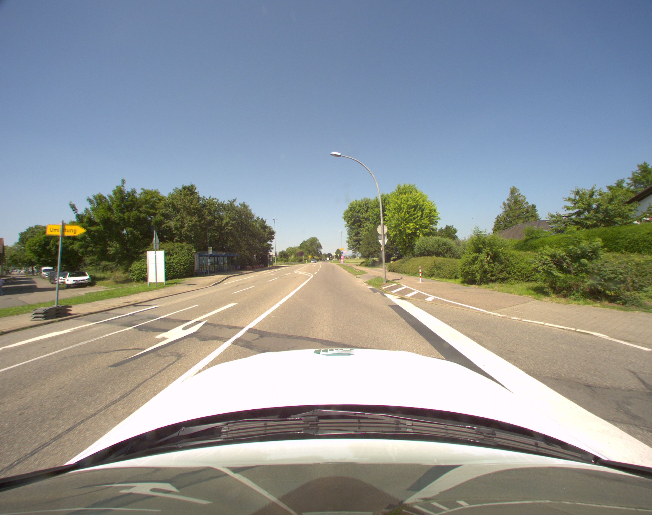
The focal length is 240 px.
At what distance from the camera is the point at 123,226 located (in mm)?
22277

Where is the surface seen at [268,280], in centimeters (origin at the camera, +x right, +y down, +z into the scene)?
(-483, 186, 1910)

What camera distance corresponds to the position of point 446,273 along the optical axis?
627 inches

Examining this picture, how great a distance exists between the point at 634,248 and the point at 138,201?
3969 centimetres

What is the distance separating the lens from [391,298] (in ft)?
31.1

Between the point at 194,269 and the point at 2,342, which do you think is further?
the point at 194,269

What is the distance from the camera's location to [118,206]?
74.1ft

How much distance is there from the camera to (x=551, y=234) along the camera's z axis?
63.7 ft

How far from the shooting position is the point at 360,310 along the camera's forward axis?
23.5ft

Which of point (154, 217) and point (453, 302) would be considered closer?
point (453, 302)

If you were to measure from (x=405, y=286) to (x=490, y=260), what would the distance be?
13.6ft

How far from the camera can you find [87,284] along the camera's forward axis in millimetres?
25321

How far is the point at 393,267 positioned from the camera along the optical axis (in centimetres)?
2593

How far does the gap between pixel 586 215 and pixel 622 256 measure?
7.38 m

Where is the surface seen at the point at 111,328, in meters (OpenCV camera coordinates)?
(-5.35, 1.74, 5.96)

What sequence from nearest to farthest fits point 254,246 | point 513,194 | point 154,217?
point 154,217, point 513,194, point 254,246

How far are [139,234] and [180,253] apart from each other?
435 centimetres

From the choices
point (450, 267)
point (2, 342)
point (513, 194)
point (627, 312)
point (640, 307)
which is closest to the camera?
point (2, 342)

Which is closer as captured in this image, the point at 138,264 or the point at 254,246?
the point at 138,264

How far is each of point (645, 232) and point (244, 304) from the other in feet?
63.6

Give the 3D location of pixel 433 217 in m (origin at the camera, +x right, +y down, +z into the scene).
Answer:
(15.22, -5.60, 36.11)

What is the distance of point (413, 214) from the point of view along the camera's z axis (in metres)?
37.2

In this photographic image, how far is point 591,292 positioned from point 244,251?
153 feet
